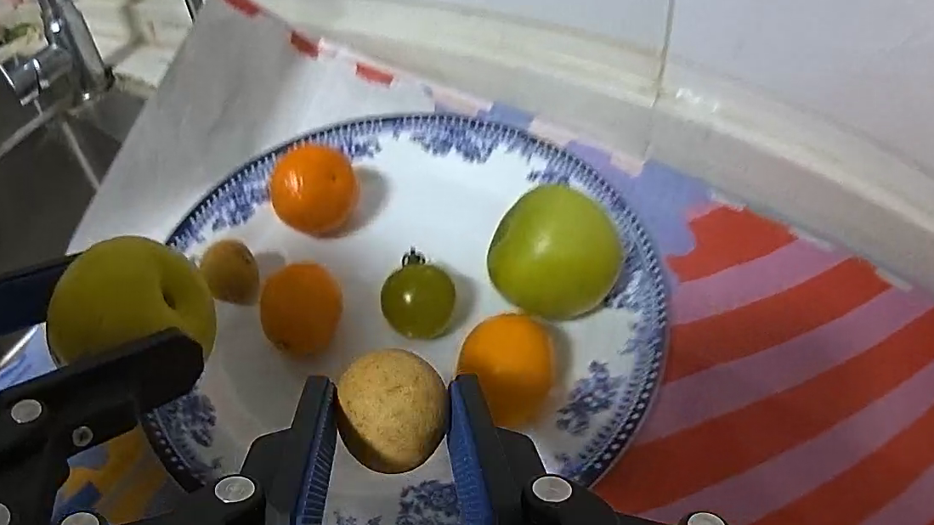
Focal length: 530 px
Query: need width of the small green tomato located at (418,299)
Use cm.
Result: About 2.8 centimetres
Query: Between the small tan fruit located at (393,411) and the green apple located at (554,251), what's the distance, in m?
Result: About 0.086 metres
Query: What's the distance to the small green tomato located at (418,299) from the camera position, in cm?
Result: About 18.3 centimetres
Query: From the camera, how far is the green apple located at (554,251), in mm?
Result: About 167 millimetres
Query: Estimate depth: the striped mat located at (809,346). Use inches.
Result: About 6.4 inches
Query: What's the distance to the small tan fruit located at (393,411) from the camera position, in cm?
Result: About 10.9 centimetres
